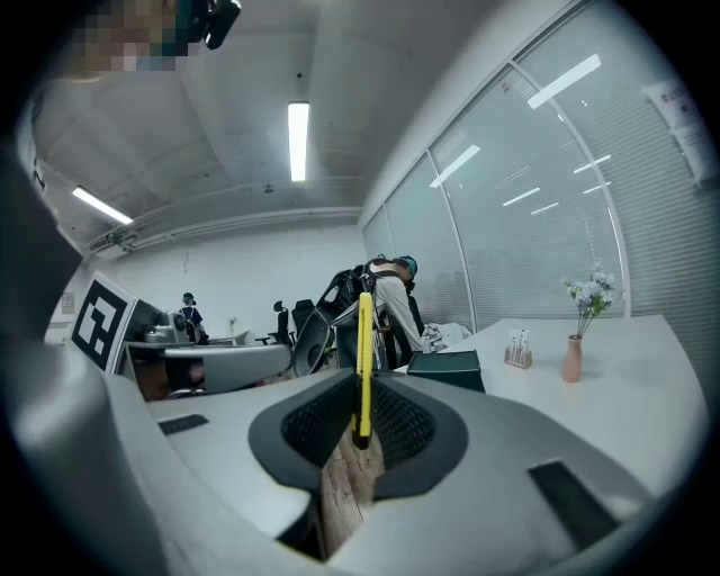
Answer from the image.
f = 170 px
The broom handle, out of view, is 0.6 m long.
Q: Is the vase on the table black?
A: No, the vase is pinkish-orange.
Q: Does the camera see the box seen at (444, 366) from a shorter distance than the knife seen at (363, 366)? Answer yes or no.
A: No
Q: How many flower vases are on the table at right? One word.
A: One
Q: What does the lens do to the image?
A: Fisheye distortion with dark corners
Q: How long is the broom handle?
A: The broom handle is 0.6 m long.
Q: depth from camera for pixel (414, 230)
A: Approximately 193cm
